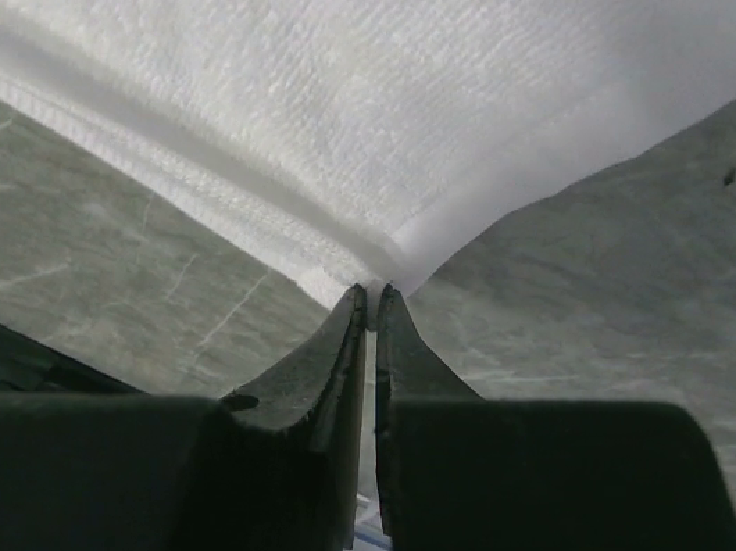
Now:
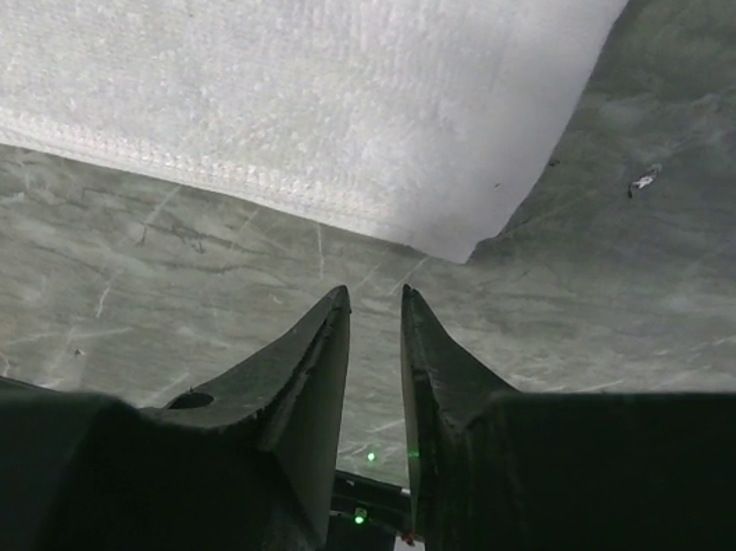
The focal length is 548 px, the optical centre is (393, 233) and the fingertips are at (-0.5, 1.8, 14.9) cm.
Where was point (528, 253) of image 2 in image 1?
[581, 216]
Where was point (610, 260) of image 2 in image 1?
[658, 245]
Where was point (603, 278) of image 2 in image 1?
[636, 263]
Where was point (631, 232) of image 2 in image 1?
[699, 221]
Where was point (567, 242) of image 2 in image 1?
[630, 214]
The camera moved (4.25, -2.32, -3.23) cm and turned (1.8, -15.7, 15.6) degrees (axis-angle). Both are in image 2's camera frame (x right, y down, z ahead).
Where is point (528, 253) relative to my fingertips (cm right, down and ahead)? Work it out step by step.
Same point in image 1: (581, 216)
Lens distortion: small
Corrected for the turn = (581, 216) rotated by (-1.8, 15.7, -15.6) degrees = (757, 152)
Disparity in x = 757 - 528 = 229 px
Pixels from centre = 757 - 393 = 364 px
Depth = (focal length * move right - pixels from centre * move ahead) / disparity = (548 * 4.25 - 364 * (-3.23)) / 229 = (2329 - (-1175.72)) / 229 = 3504.72 / 229 = 15.3 cm
Right of the camera = (x - centre x) * depth / focal length = (528 - 393) * 15.3 / 548 = 3.8 cm
Down from the camera = (y - centre y) * depth / focal length = (253 - 233) * 15.3 / 548 = 0.6 cm
Offset = (right, down, depth) - fingertips = (3.8, 0.6, 15.3) - (-0.5, 1.8, 14.9) = (4.3, -1.2, 0.4) cm
Is that point where the fingertips would close? maybe
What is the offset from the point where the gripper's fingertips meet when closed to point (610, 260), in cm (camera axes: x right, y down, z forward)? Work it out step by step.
Same point in image 1: (658, 245)
Lens distortion: small
Corrected for the turn = (658, 245) rotated by (-1.8, 15.7, -15.6) degrees = (870, 157)
Disparity in x = 870 - 610 = 260 px
Pixels from centre = 870 - 393 = 477 px
Depth = (focal length * move right - pixels from centre * move ahead) / disparity = (548 * 4.25 - 477 * (-3.23)) / 260 = (2329 - (-1540.71)) / 260 = 3869.71 / 260 = 14.9 cm
Right of the camera = (x - centre x) * depth / focal length = (610 - 393) * 14.9 / 548 = 5.9 cm
Down from the camera = (y - centre y) * depth / focal length = (260 - 233) * 14.9 / 548 = 0.7 cm
Offset = (right, down, depth) - fingertips = (5.9, 0.7, 14.9) - (-0.5, 1.8, 14.9) = (6.4, -1.1, 0.0) cm
Is that point where the fingertips would close? no
